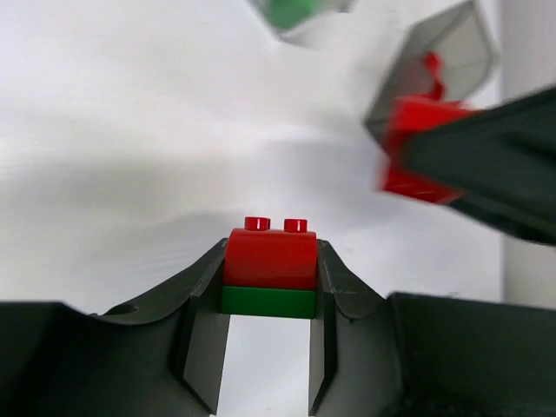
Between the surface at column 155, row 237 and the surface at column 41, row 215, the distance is 0.061 m.
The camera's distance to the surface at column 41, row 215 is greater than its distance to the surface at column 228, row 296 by 0.057 m.
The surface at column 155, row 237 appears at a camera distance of 0.210 m.
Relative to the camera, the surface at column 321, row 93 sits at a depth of 0.295 m.
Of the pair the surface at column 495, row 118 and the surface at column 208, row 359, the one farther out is the surface at column 495, row 118.
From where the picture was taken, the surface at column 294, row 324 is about 0.283 m away.
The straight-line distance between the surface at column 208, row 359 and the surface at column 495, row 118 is 0.125 m.
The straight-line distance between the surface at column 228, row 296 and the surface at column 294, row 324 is 0.181 m.
